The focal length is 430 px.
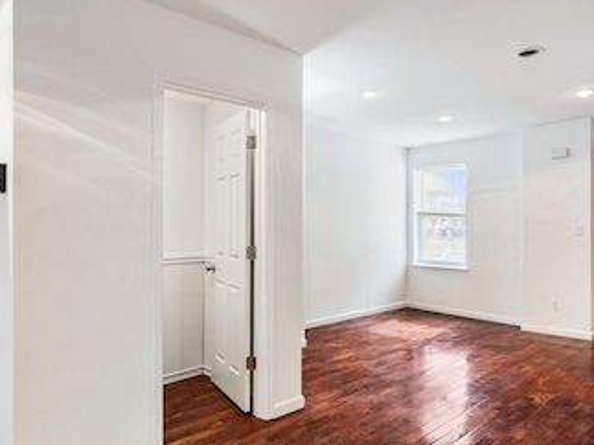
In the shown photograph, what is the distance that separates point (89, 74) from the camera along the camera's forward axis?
2184mm

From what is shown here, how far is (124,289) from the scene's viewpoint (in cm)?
228

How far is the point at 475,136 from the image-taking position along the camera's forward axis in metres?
6.05

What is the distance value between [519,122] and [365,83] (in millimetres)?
2494

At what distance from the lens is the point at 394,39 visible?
9.60 feet

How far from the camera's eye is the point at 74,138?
7.00 feet

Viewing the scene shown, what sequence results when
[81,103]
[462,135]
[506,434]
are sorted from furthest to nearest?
[462,135] > [506,434] > [81,103]

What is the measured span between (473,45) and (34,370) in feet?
10.8

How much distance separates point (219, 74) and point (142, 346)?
1.66 meters

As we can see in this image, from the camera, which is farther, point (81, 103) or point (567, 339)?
point (567, 339)

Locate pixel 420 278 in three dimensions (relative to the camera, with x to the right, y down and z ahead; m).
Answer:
(1.94, 0.88, 6.72)

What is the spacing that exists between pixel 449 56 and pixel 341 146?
8.95 ft

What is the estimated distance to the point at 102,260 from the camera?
87.3 inches

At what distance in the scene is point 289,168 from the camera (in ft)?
9.90

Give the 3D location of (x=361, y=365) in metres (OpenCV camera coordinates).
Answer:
(0.62, 1.37, 4.11)

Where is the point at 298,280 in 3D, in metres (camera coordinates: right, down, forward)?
(0.02, 0.41, 3.06)

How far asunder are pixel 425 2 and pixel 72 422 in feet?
9.46

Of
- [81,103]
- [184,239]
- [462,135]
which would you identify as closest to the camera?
[81,103]

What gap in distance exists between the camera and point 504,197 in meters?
5.79

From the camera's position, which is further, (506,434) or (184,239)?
(184,239)

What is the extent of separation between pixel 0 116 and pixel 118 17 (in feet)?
2.56

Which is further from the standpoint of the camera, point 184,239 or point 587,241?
point 587,241

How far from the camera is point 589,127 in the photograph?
16.2 ft
